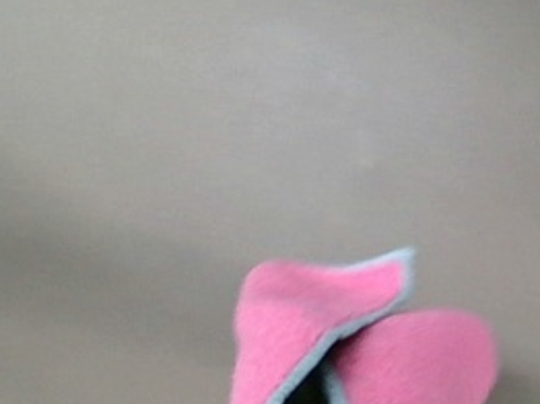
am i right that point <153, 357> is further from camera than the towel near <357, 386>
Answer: Yep.
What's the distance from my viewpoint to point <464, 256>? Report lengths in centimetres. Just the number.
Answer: 56.5
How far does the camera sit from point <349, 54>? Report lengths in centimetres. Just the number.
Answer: 59.7
